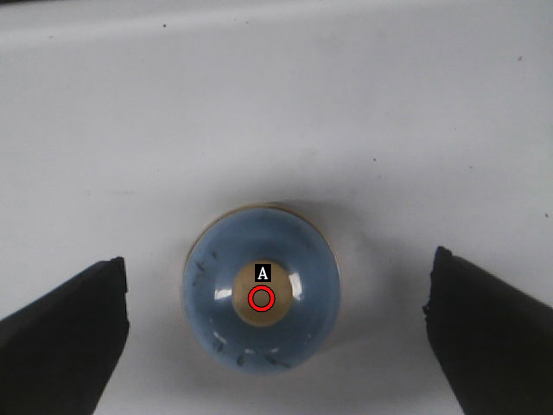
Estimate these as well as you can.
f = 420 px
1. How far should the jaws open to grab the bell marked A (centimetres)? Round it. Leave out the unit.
6
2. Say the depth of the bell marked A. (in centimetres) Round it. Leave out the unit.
14
